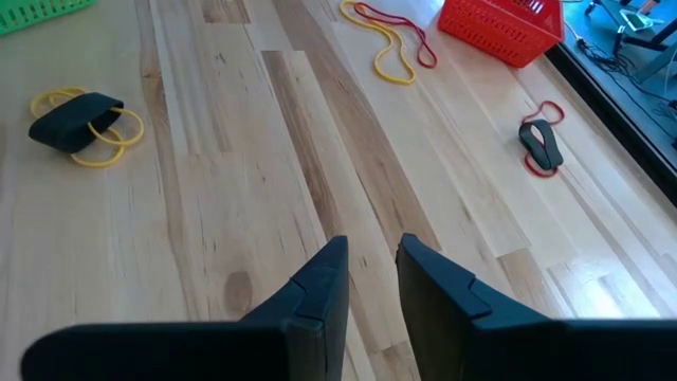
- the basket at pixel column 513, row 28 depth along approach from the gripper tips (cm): 35
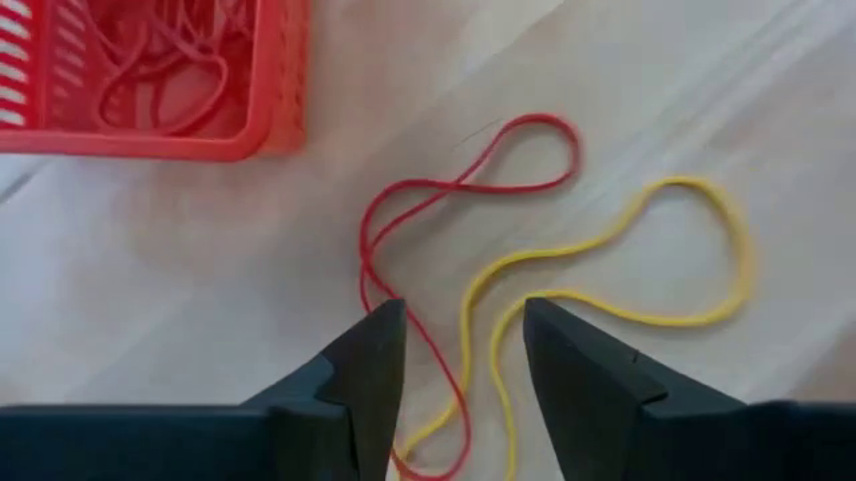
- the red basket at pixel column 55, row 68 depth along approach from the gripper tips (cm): 5
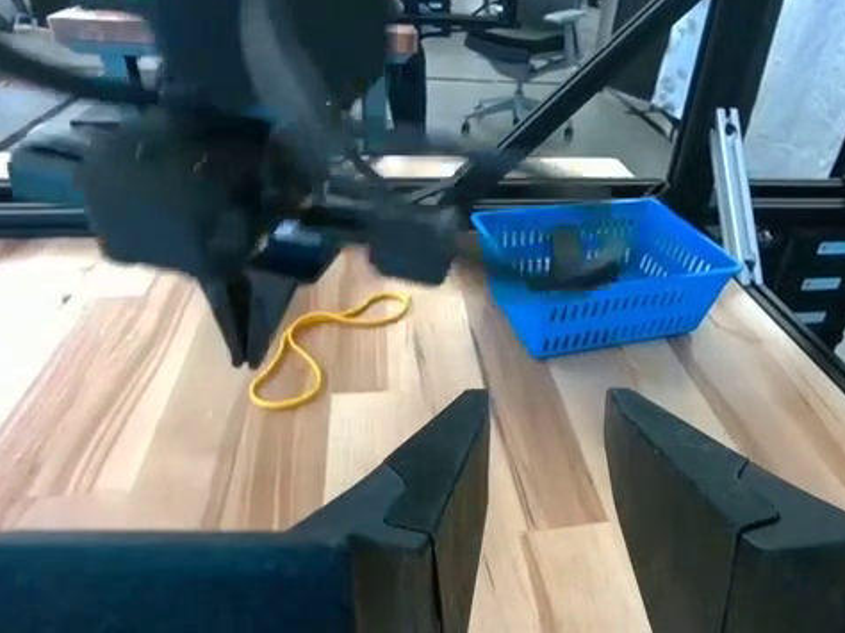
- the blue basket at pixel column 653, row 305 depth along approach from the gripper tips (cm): 25
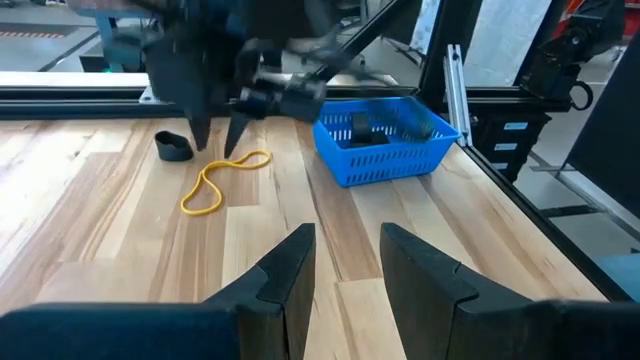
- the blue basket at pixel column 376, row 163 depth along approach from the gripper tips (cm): 24
